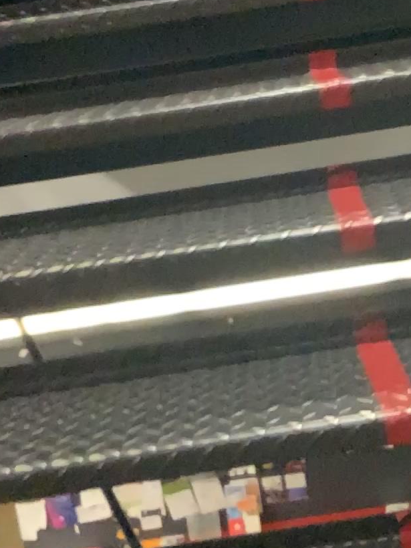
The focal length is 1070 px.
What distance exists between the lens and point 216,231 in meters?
1.59

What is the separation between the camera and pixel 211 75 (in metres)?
2.01

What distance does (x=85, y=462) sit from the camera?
1.29m

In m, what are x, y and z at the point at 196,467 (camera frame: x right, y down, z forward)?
(-0.01, 0.23, 1.28)

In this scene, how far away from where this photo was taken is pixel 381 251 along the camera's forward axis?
1.54 meters

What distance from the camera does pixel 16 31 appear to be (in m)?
2.08

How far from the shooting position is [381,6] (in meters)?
2.06

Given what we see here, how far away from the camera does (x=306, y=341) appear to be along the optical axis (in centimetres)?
152

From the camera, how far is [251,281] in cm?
157

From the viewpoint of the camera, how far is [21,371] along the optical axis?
1.60 metres

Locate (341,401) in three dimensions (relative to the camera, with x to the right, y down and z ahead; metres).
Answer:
(0.17, 0.16, 1.31)
